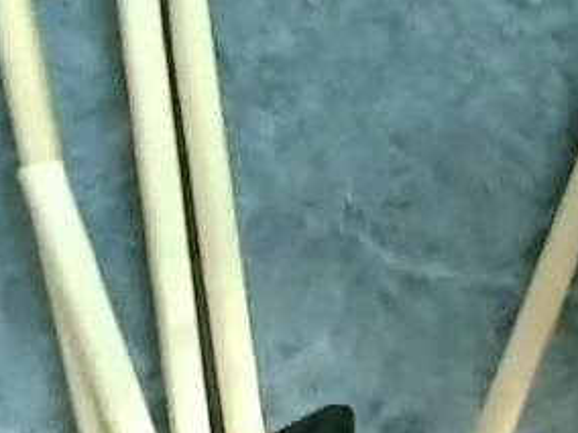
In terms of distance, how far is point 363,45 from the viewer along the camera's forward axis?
0.460 ft

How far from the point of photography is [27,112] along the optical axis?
0.135 metres

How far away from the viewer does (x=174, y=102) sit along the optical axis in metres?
0.140

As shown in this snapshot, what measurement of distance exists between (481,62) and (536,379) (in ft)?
0.169

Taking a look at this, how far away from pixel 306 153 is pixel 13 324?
0.050 meters

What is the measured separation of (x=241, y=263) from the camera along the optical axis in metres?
0.140

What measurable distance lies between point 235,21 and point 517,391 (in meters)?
0.071

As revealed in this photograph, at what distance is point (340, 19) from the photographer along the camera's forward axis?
0.140 m

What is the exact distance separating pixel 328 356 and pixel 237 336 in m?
0.015

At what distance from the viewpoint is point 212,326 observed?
14.0 cm

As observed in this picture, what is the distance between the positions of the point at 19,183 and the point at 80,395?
3.2cm

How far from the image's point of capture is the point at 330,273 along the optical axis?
0.466 feet

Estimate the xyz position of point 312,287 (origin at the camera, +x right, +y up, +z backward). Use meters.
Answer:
(0.004, -0.011, -0.142)

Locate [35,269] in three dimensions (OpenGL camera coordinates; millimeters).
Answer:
(-37, -8, -140)

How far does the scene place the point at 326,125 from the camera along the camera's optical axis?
0.141 meters

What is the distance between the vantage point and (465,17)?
5.53 inches

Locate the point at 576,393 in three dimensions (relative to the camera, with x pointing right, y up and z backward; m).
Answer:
(0.047, -0.029, -0.144)

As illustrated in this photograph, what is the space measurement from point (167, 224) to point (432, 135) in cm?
4.2
